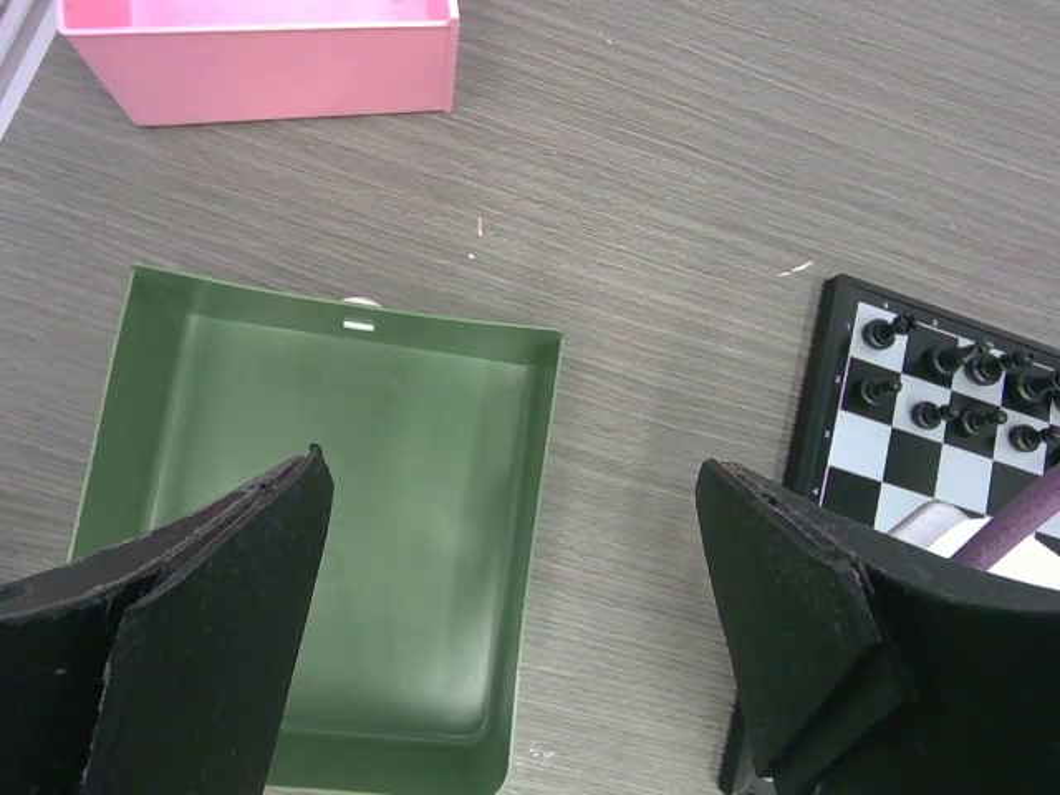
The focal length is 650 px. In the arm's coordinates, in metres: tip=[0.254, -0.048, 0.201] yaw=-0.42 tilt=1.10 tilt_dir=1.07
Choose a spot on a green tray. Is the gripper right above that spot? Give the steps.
Green tray: at (424, 409)
Where the gripper would land: (463, 513)
Gap right in the picture ≈ -0.020 m
Gap up in the picture ≈ 0.052 m
Picture right, in the arm's axes = (cos(yaw), sin(yaw)) = (cos(-0.42), sin(-0.42)) = (0.913, -0.408)
Picture up, in the arm's axes = (-sin(yaw), cos(yaw)) = (0.408, 0.913)
Move = gap right * picture right + gap up * picture up = -0.020 * (0.913, -0.408) + 0.052 * (0.408, 0.913) = (0.003, 0.056) m
Target = tip + move = (0.254, -0.048) + (0.003, 0.056) = (0.257, 0.008) m
Length of the move = sqrt(0.003^2 + 0.056^2) = 0.056 m
Lined up (within 0.02 m)? 0.056 >= 0.02, so no
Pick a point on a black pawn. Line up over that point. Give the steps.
Black pawn: at (881, 332)
Where the gripper would land: (463, 513)
Gap right in the picture ≈ 0.225 m
Gap up in the picture ≈ 0.096 m
Picture right, in the arm's axes = (cos(yaw), sin(yaw)) = (cos(-0.42), sin(-0.42)) = (0.913, -0.408)
Picture up, in the arm's axes = (-sin(yaw), cos(yaw)) = (0.408, 0.913)
Move = gap right * picture right + gap up * picture up = 0.225 * (0.913, -0.408) + 0.096 * (0.408, 0.913) = (0.245, -0.004) m
Target = tip + move = (0.254, -0.048) + (0.245, -0.004) = (0.499, -0.052) m
Length of the move = sqrt(0.245^2 + (-0.004)^2) = 0.245 m
Lined up to begin with (within 0.02 m)? 0.245 >= 0.02, so no
